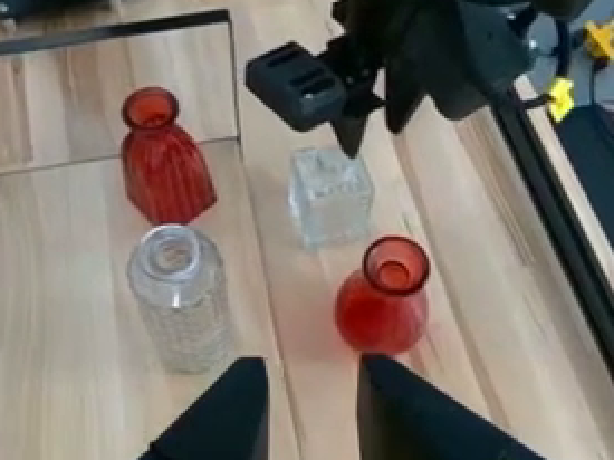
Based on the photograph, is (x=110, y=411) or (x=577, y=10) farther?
(x=110, y=411)

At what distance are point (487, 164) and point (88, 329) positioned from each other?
361 mm

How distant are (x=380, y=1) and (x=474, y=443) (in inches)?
14.10

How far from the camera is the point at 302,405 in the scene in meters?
0.53

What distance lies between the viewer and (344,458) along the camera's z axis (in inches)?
20.24

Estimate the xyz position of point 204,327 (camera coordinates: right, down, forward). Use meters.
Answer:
(-0.068, 0.063, 0.467)

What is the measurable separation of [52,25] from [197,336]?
39.4 centimetres

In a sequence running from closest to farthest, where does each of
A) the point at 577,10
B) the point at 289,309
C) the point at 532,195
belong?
the point at 577,10
the point at 289,309
the point at 532,195

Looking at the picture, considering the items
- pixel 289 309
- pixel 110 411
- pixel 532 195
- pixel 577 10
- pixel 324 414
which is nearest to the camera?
pixel 577 10

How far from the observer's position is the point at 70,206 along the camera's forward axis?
1.817 ft

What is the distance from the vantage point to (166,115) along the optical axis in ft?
1.54

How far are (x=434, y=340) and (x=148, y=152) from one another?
25.6 centimetres

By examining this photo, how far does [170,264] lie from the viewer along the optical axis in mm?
444

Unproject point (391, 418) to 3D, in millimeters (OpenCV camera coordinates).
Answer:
(10, 22, 85)

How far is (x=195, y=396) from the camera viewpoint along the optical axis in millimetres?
490

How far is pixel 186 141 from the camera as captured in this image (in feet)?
1.64

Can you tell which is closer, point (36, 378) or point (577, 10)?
point (577, 10)

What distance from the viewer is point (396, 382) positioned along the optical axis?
94mm

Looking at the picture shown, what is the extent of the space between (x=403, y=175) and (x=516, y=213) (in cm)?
9.8

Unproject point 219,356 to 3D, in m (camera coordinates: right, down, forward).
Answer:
(-0.061, 0.088, 0.501)

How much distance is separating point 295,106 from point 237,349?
197 millimetres

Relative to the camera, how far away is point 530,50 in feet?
1.34
